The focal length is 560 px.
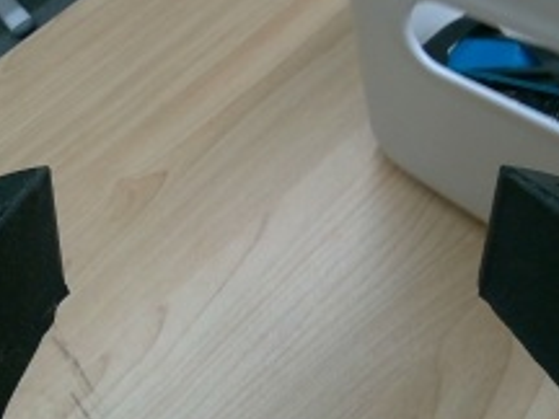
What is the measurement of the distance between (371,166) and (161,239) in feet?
0.354

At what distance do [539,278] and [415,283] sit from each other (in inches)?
5.85

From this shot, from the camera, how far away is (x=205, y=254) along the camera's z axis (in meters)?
0.266

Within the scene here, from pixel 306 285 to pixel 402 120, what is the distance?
8.1cm

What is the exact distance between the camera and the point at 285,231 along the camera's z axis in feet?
0.864

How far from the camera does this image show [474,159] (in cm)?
20.1

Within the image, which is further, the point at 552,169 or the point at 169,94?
the point at 169,94

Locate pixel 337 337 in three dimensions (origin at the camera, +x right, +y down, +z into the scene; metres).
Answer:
(0.024, 0.053, 0.232)

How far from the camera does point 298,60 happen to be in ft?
1.049

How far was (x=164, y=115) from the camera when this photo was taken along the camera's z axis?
321 mm

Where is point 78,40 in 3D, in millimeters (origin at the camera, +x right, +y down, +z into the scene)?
(-137, -116, 376)

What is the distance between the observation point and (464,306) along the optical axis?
0.748ft

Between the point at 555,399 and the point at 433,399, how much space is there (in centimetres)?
4.1

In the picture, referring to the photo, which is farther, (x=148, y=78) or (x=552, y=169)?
(x=148, y=78)

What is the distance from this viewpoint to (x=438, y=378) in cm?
21.6

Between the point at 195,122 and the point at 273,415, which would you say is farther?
the point at 195,122

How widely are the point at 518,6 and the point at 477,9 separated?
12 millimetres

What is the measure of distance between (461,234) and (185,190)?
136 mm

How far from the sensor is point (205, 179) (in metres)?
0.290

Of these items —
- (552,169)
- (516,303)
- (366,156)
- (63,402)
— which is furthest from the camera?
(366,156)

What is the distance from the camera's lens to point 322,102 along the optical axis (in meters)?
0.299

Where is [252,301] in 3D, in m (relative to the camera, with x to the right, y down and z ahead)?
(-0.012, 0.041, 0.248)

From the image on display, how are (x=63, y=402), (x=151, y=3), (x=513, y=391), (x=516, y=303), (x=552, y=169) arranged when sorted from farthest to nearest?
(x=151, y=3) > (x=63, y=402) > (x=513, y=391) > (x=552, y=169) > (x=516, y=303)
